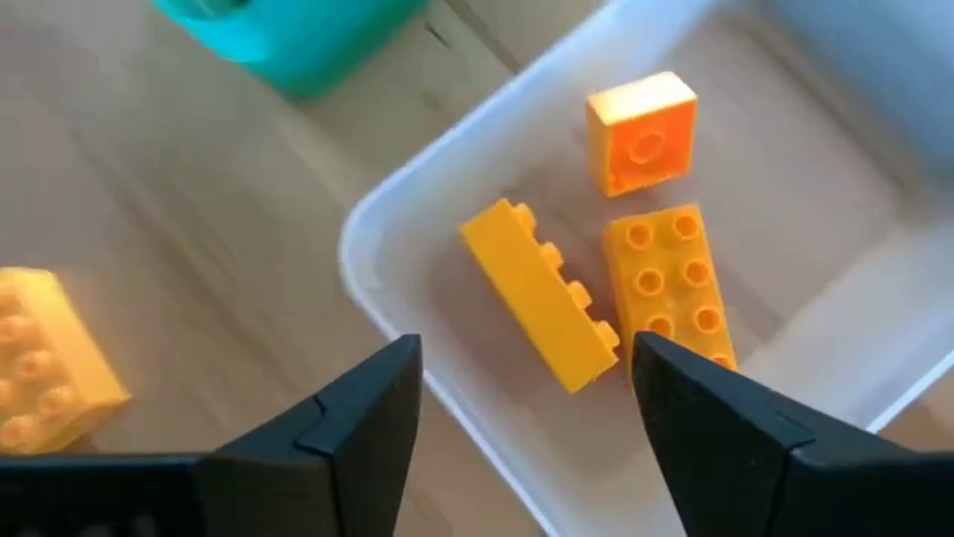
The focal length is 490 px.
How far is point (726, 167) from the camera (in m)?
0.191
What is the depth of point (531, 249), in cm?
16.2
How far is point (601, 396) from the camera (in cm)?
18.4
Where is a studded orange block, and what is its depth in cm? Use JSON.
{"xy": [61, 388], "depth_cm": 17.1}
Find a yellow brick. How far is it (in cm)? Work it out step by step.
Location: (574, 342)
Opposite edges: (487, 210), (599, 374)
Apparent size = sqrt((599 - 487)**2 + (374 - 210)**2) = 199 px
True size ~ 6.5 cm
Distance from the camera = focal length * true size / apparent size = 490 * 6.5 / 199 = 16.0 cm
